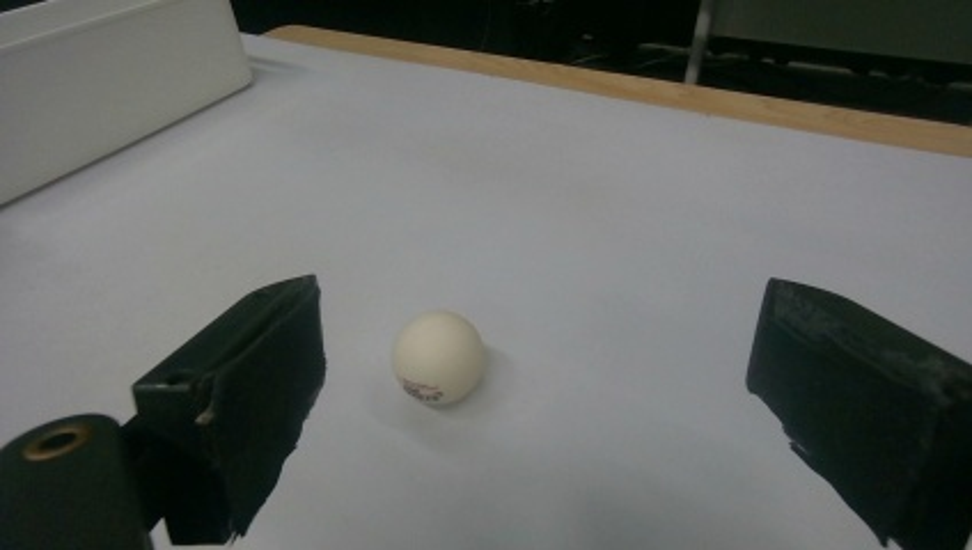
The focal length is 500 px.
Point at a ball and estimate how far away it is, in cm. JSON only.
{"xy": [441, 349], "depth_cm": 20.2}
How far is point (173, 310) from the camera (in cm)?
27.6
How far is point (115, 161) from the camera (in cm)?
40.4
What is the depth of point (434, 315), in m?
0.214
